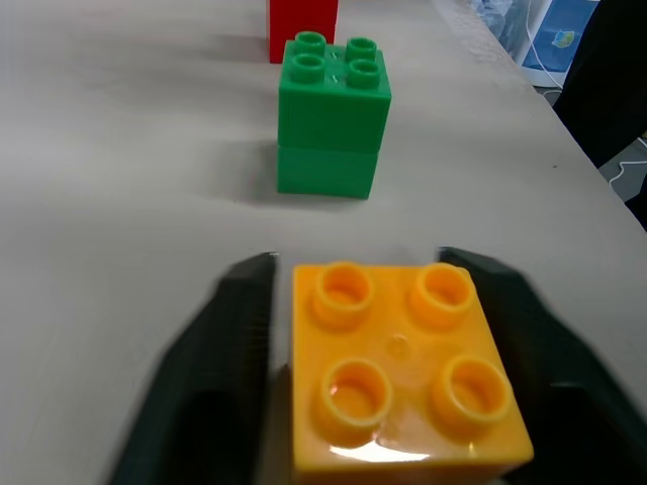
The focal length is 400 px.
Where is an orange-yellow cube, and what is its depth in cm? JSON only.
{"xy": [405, 384], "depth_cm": 6.5}
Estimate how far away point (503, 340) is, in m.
0.073
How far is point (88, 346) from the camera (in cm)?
9.1
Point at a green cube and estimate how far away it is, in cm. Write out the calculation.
Pixel: (334, 110)
Edge pixels: (279, 88), (391, 97)
Size in the image = sqrt((391 - 279)^2 + (97 - 88)^2) = 112 px
Actual size ≈ 3.1 cm
Distance from the camera = focal length * actual size / size in the image = 400 * 3.1 / 112 = 11.1 cm
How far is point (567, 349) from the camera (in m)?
0.067
